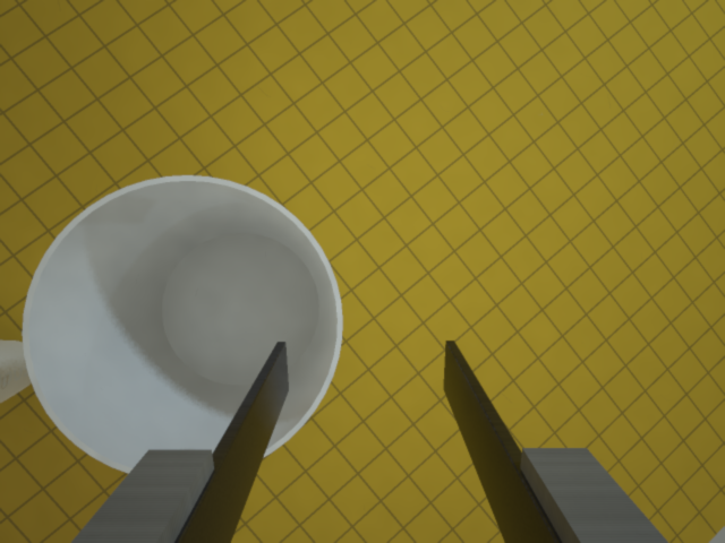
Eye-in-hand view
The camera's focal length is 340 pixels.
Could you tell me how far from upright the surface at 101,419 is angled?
2°
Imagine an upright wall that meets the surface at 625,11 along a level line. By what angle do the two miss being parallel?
90°
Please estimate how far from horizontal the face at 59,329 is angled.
88°
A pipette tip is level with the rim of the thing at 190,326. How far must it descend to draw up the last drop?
0.099 meters
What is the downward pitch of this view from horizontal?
83°
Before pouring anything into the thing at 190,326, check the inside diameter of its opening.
0.133 meters
